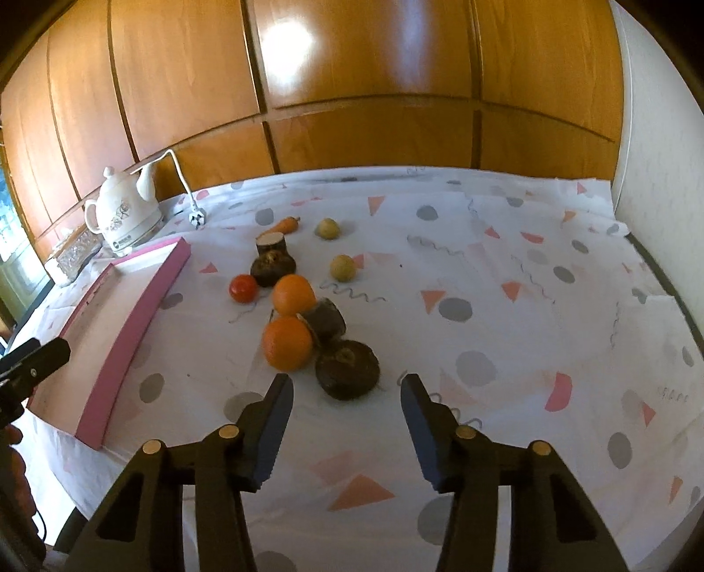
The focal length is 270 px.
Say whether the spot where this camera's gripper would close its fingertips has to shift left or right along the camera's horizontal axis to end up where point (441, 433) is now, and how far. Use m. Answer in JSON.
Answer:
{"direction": "right", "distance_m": 0.029}

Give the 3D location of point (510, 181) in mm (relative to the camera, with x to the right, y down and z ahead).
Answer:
(299, -230, 388)

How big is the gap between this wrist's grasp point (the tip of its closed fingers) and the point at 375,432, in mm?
48

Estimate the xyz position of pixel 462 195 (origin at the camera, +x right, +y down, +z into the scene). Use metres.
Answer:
(0.157, -0.151, 0.320)

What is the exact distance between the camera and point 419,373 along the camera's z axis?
0.179 metres

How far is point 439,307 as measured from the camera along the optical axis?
0.729 ft

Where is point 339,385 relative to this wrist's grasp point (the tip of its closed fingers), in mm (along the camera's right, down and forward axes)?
(-5, 12, 33)

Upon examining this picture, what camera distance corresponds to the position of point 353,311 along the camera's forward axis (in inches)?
9.10

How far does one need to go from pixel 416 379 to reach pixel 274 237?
0.243m

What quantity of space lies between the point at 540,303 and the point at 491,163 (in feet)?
1.109

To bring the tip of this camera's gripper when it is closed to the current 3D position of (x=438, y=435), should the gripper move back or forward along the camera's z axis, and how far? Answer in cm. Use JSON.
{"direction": "back", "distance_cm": 5.6}

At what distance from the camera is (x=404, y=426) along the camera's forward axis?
15.1 centimetres

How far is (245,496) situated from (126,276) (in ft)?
1.295

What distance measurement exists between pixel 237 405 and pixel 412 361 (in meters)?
0.128

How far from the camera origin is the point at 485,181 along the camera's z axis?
0.393m

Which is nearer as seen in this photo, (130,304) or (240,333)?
(240,333)

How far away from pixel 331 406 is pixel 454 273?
17.5cm

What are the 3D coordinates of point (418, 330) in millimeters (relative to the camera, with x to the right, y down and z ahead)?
(57, 18, 208)

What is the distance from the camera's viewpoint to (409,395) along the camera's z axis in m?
0.102

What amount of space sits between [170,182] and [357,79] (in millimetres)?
466

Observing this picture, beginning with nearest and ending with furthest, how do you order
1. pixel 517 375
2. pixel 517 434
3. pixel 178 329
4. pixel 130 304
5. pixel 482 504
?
pixel 482 504 → pixel 517 434 → pixel 517 375 → pixel 178 329 → pixel 130 304

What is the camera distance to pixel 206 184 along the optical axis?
49.4 centimetres

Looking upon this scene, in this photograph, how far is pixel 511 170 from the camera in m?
0.397

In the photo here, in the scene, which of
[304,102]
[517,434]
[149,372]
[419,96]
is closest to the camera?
[517,434]

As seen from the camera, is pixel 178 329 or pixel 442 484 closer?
pixel 442 484

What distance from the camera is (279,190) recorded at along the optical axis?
0.448 metres

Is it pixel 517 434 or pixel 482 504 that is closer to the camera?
pixel 482 504
